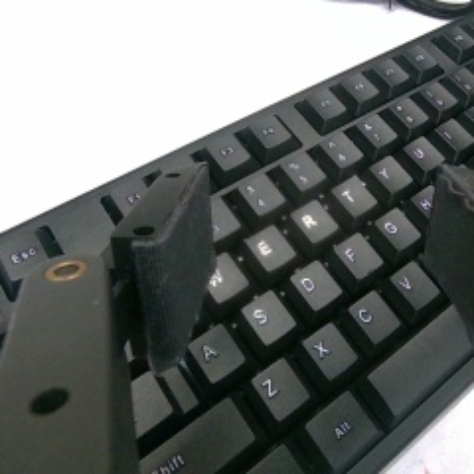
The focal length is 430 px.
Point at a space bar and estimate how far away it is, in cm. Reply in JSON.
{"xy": [401, 382], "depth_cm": 13.1}
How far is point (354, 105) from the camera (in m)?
0.180
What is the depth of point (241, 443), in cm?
11.7
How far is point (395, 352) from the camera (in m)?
0.138
